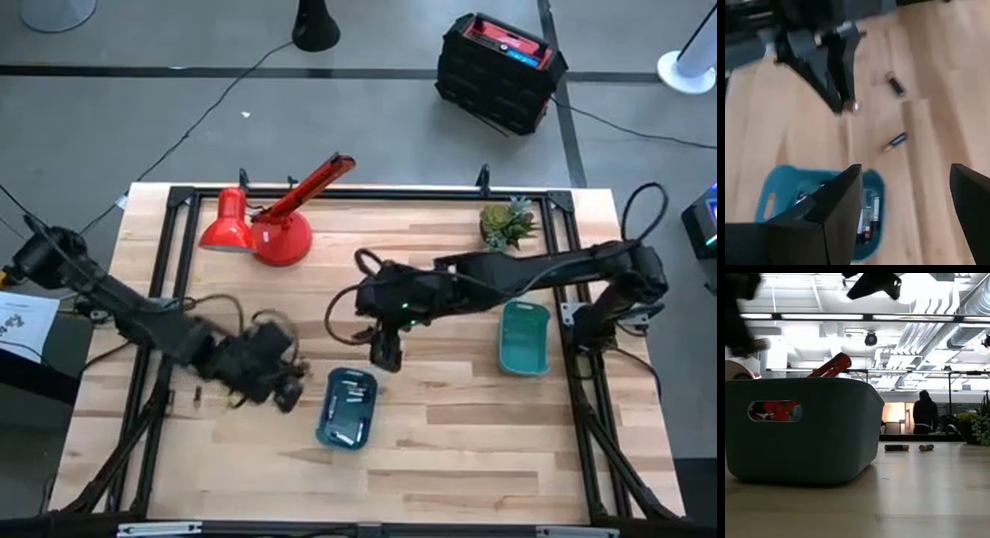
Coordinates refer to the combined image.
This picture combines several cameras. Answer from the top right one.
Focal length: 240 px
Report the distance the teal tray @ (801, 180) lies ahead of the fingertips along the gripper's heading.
That'd be 20.2cm.
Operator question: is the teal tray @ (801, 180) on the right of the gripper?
no
